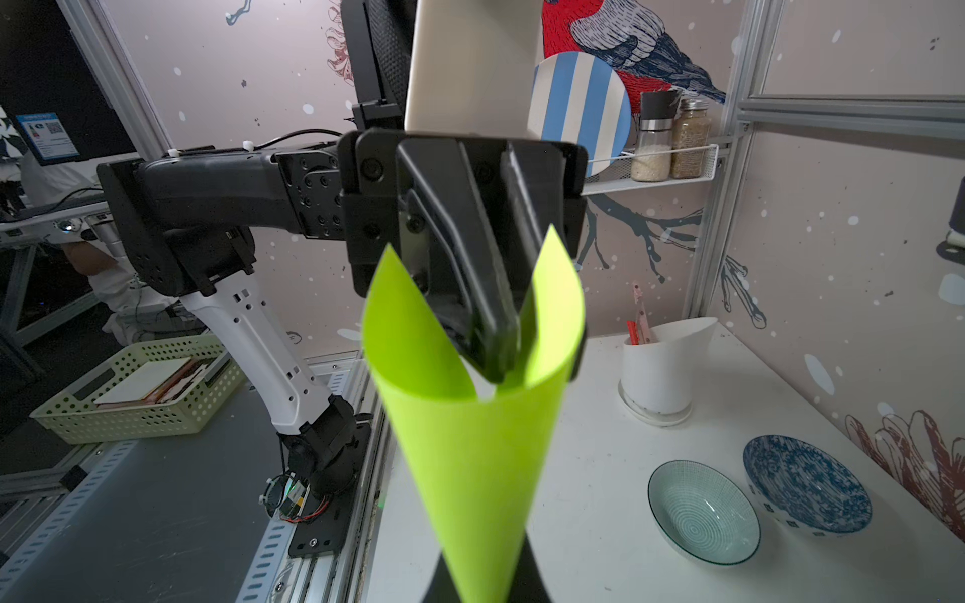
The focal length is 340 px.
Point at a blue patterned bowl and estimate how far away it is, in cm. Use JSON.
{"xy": [805, 488], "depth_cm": 44.1}
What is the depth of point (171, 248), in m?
0.322
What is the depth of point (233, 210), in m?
0.279
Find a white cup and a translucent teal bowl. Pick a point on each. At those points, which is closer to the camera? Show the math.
White cup: at (661, 365), depth ≈ 50.0 cm
Translucent teal bowl: at (705, 516), depth ≈ 41.6 cm
Compare the depths: 41.6 < 50.0
Closer to the camera: translucent teal bowl
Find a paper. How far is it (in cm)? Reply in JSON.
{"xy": [480, 491], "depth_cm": 4.5}
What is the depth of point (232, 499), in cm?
52.3
